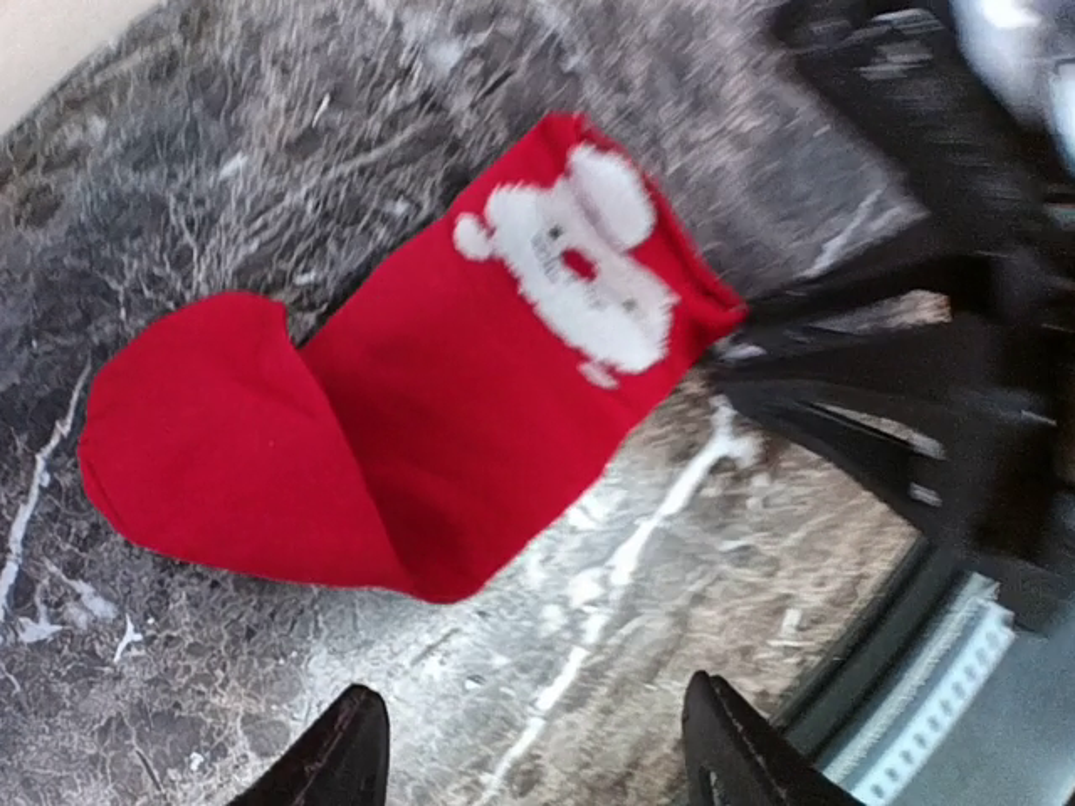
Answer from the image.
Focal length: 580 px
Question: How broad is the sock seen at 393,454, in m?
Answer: 0.079 meters

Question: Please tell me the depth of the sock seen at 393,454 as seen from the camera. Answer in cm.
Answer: 14.2 centimeters

